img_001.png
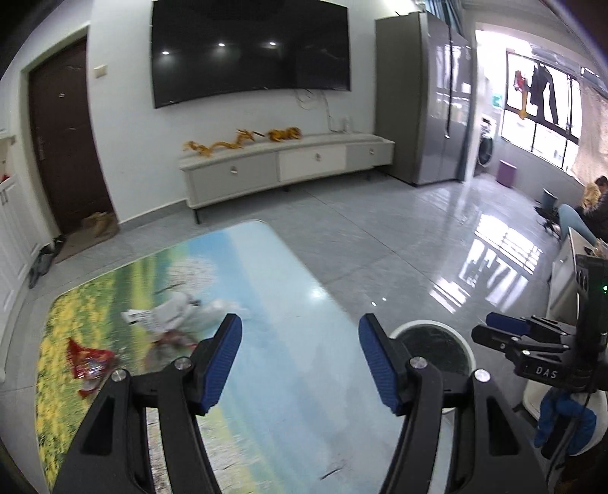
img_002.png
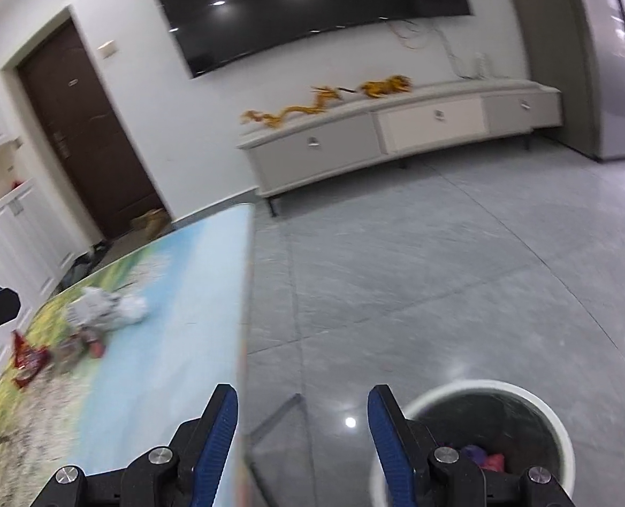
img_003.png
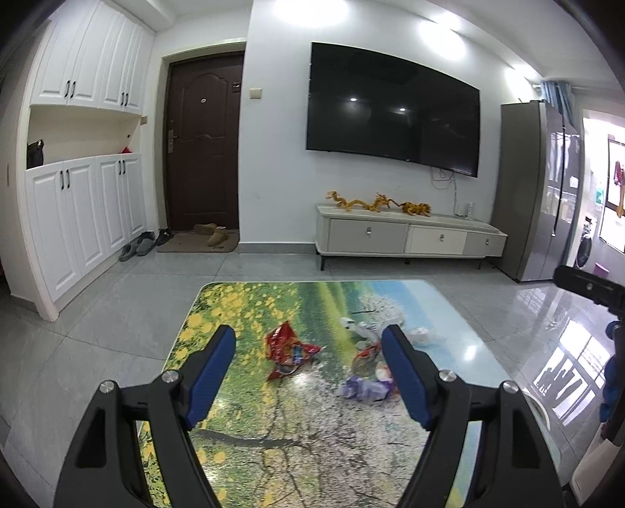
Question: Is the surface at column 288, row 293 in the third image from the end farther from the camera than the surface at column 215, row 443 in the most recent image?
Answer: yes

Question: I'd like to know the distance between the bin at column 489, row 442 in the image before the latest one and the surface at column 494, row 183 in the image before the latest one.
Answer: 4.1ft

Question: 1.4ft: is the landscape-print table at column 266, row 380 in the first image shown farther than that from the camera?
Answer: no

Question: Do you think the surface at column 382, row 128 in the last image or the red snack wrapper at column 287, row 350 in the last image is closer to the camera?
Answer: the red snack wrapper at column 287, row 350 in the last image

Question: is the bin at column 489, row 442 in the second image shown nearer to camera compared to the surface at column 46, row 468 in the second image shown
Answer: no

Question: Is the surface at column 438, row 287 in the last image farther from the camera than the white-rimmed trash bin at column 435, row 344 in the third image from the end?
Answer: yes

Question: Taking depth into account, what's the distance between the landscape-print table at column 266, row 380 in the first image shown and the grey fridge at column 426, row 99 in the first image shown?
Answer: 7.0ft

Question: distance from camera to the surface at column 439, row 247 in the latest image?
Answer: 5.6ft

